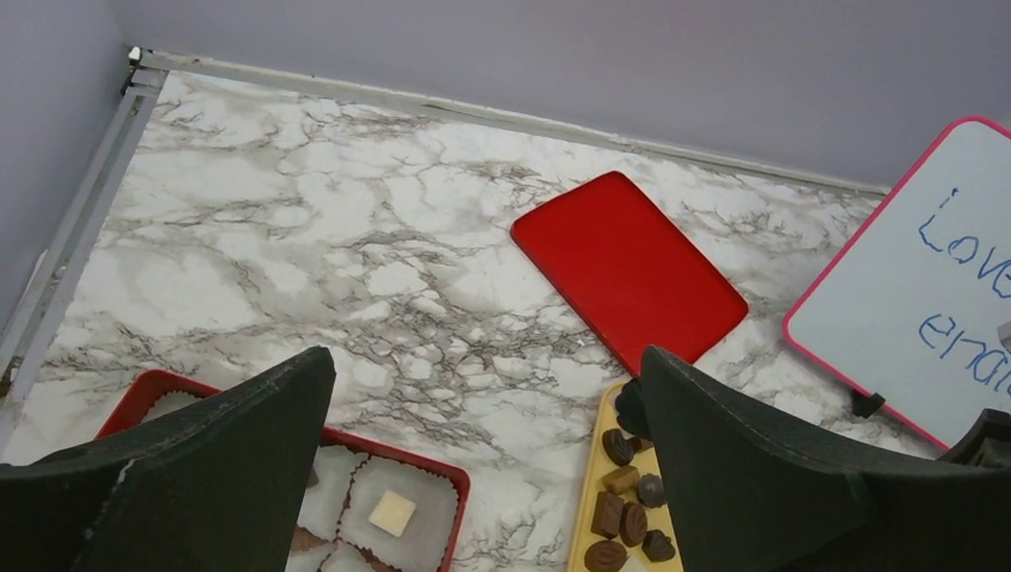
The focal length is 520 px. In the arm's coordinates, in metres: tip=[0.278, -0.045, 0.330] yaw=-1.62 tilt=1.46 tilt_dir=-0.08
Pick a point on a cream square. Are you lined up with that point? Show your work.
Cream square: at (395, 509)
Spot straight below the gripper: (387, 526)
Gap right in the image ≈ 0.004 m
Gap up in the image ≈ 0.012 m
Image right, in the arm's axes = (cos(yaw), sin(yaw)) = (cos(-1.62), sin(-1.62)) = (-0.049, -0.999)
Image up, in the arm's axes = (-sin(yaw), cos(yaw)) = (0.999, -0.049)
Move = gap right × image right + gap up × image up = 0.004 × (-0.049, -0.999) + 0.012 × (0.999, -0.049) = (0.012, -0.005) m
Target = tip + move = (0.278, -0.045) + (0.012, -0.005) = (0.290, -0.050) m
Length of the move = √(0.012² + (-0.005)²) = 0.013 m
Lined up (within 0.02 m)? 0.013 < 0.02, so yes
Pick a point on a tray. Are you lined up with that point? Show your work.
Tray: at (599, 464)
Spot straight below the gripper: (387, 526)
Gap right in the image ≈ 0.187 m
Gap up in the image ≈ 0.063 m
Image right, in the arm's axes = (cos(yaw), sin(yaw)) = (cos(-1.62), sin(-1.62)) = (-0.049, -0.999)
Image up, in the arm's axes = (-sin(yaw), cos(yaw)) = (0.999, -0.049)
Move = gap right × image right + gap up × image up = 0.187 × (-0.049, -0.999) + 0.063 × (0.999, -0.049) = (0.054, -0.190) m
Target = tip + move = (0.278, -0.045) + (0.054, -0.190) = (0.332, -0.235) m
Length of the move = √(0.054² + (-0.190)²) = 0.198 m
Lined up (within 0.02 m)? 0.198 ≥ 0.02, so no
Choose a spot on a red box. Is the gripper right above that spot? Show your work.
Red box: at (156, 381)
Spot straight below the gripper: (387, 526)
Gap right in the image ≈ -0.177 m
Gap up in the image ≈ 0.085 m
Image right, in the arm's axes = (cos(yaw), sin(yaw)) = (cos(-1.62), sin(-1.62)) = (-0.049, -0.999)
Image up, in the arm's axes = (-sin(yaw), cos(yaw)) = (0.999, -0.049)
Move = gap right × image right + gap up × image up = -0.177 × (-0.049, -0.999) + 0.085 × (0.999, -0.049) = (0.094, 0.173) m
Target = tip + move = (0.278, -0.045) + (0.094, 0.173) = (0.372, 0.128) m
Length of the move = √(0.094² + 0.173²) = 0.197 m
Lined up (within 0.02 m)? 0.197 ≥ 0.02, so no
